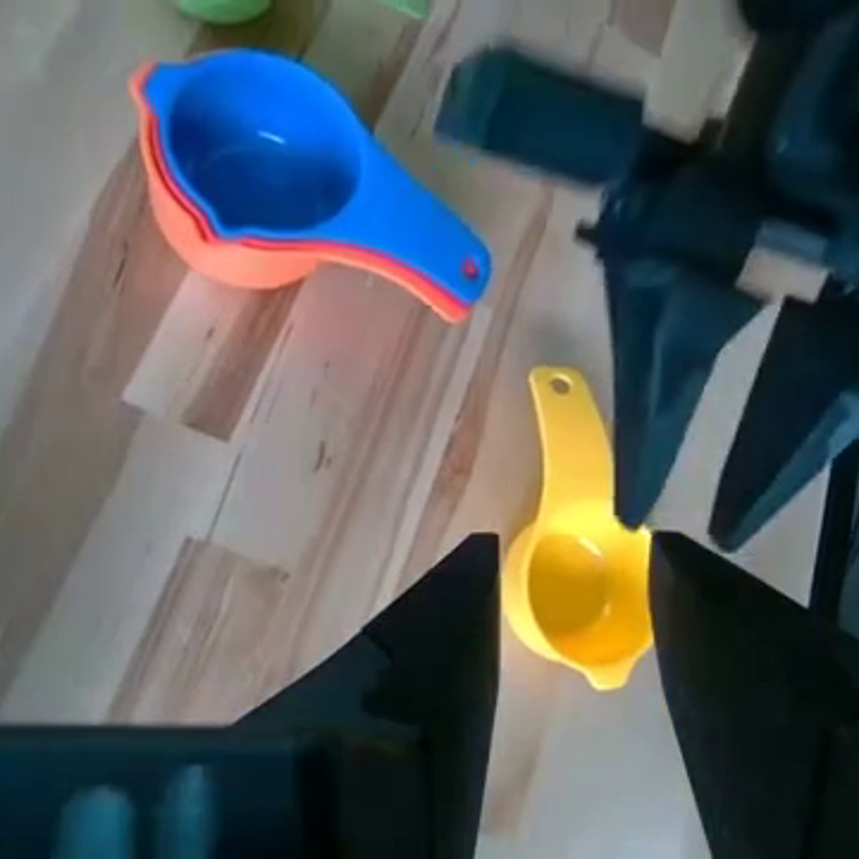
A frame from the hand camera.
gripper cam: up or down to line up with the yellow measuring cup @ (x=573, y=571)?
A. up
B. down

B. down

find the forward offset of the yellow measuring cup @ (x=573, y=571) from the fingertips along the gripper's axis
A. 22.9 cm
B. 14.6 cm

A. 22.9 cm

